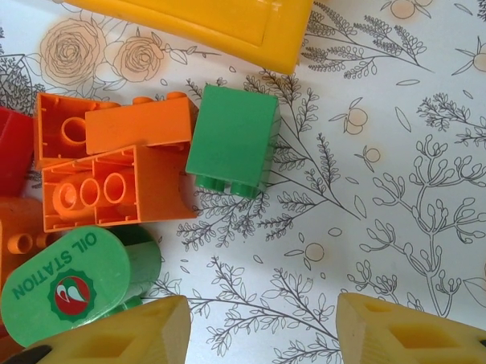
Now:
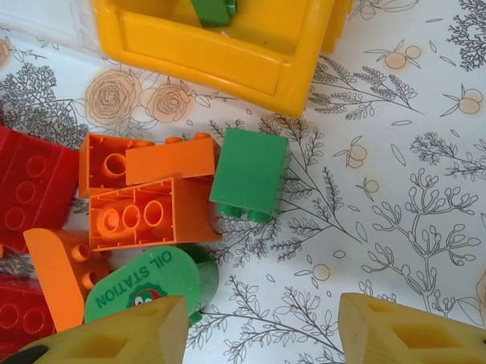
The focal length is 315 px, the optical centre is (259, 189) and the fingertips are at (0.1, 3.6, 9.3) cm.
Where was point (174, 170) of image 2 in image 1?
[141, 137]
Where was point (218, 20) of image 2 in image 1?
out of view
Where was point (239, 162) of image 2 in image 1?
[220, 127]
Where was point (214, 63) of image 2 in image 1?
[189, 4]
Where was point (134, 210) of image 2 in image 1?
[93, 184]
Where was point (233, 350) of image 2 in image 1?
[217, 338]
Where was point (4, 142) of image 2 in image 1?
out of view
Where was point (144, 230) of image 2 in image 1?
[105, 207]
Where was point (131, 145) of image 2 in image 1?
[94, 107]
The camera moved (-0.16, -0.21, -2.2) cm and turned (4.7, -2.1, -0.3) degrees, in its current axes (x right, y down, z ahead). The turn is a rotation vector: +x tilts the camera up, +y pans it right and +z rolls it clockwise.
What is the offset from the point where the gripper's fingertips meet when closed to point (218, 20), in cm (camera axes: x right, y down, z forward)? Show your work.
In image 1: out of view, so can't triangulate
Depth: about 19.4 cm
Right of the camera = (x - centre x) * depth / focal length = (218 - 259) * 19.4 / 315 = -2.5 cm
Down from the camera = (y - centre y) * depth / focal length = (20 - 189) * 19.4 / 315 = -10.4 cm
From the fingertips = (right, down, depth) - fingertips = (-2.5, -10.4, 19.4) - (0.1, 3.6, 9.3) = (-2.6, -14.0, 10.1) cm
Between the fingers? no
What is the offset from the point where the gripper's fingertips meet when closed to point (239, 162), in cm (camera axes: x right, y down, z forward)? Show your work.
In image 1: (220, 127)
Lens distortion: small
Corrected for the turn = (220, 127) rotated by (-4.7, 2.1, 0.3) degrees = (232, 153)
Parallax in y = 153 - 162 = -9 px, too small to triangulate
Depth: about 15.4 cm
Right of the camera = (x - centre x) * depth / focal length = (239 - 259) * 15.4 / 315 = -1.0 cm
Down from the camera = (y - centre y) * depth / focal length = (162 - 189) * 15.4 / 315 = -1.3 cm
From the fingertips = (right, down, depth) - fingertips = (-1.0, -1.3, 15.4) - (0.1, 3.6, 9.3) = (-1.1, -4.9, 6.1) cm
Between the fingers? no
